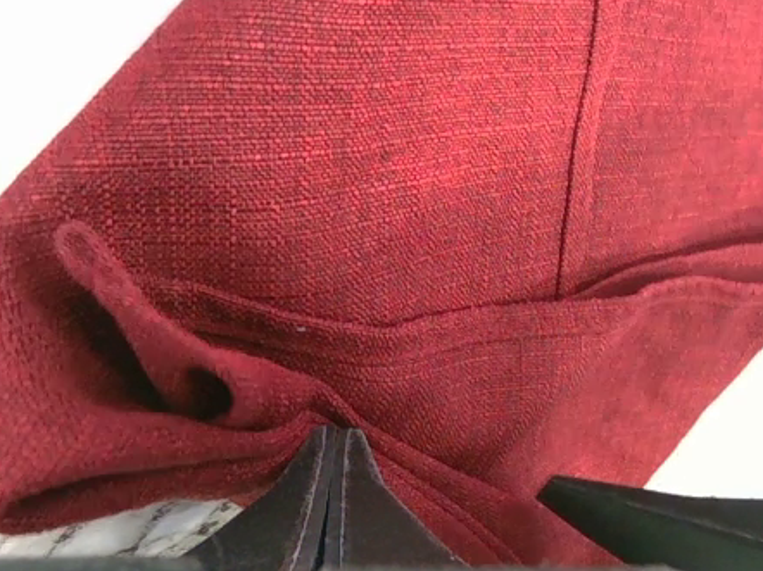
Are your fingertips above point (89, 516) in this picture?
Yes.

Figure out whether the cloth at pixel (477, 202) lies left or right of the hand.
Right.

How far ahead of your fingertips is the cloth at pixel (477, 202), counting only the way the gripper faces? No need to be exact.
Roughly 0.04 metres.

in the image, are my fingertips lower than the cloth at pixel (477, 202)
Yes.

